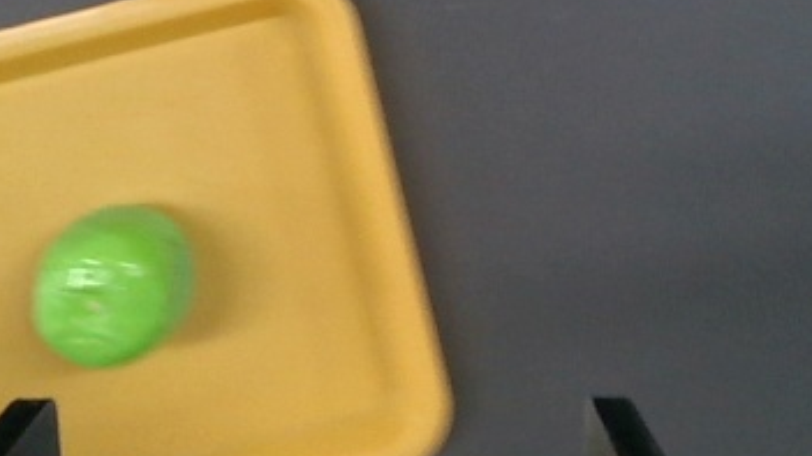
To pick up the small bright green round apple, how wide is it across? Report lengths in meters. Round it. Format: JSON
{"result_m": 0.07}

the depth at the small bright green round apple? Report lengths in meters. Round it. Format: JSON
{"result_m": 0.41}

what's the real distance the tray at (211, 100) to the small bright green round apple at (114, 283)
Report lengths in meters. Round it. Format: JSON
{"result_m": 0.11}

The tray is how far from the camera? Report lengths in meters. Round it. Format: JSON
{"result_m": 0.46}

